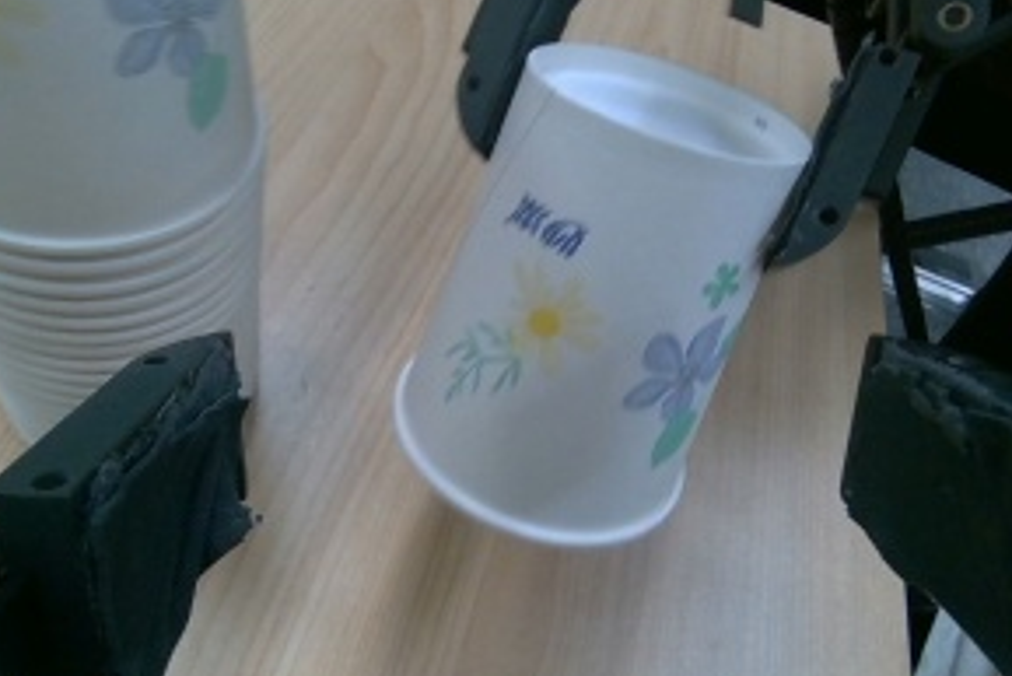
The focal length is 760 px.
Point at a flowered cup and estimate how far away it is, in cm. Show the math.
Position in the image: (558, 376)
Opposite edges: (505, 526), (679, 67)
Size in pixels = sqrt((679 - 505)^2 + (526 - 67)^2) = 491 px
True size ≈ 9.6 cm
Distance from the camera = focal length * true size / size in pixels = 760 * 9.6 / 491 = 14.9 cm
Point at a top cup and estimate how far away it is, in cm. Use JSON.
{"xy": [54, 54], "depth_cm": 11.2}
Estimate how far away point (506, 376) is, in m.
0.144
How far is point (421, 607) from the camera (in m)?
0.211
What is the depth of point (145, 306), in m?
0.157
